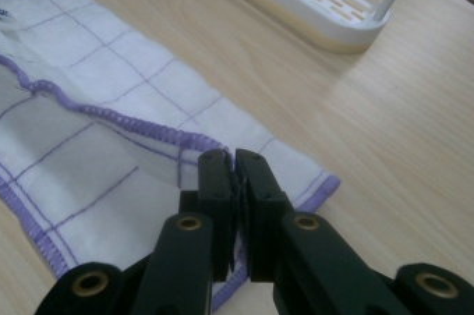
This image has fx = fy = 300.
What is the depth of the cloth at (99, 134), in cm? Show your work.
Real size ≈ 15.7 cm
Opposite edges: (27, 231), (163, 49)
Size in pixels = √((163 − 27)² + (231 − 49)²) = 227 px
Depth = focal length × real size ÷ size in pixels = 300 × 15.7 ÷ 227 = 20.7 cm
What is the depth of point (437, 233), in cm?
17.9
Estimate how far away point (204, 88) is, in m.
0.220
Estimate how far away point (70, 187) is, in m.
0.172
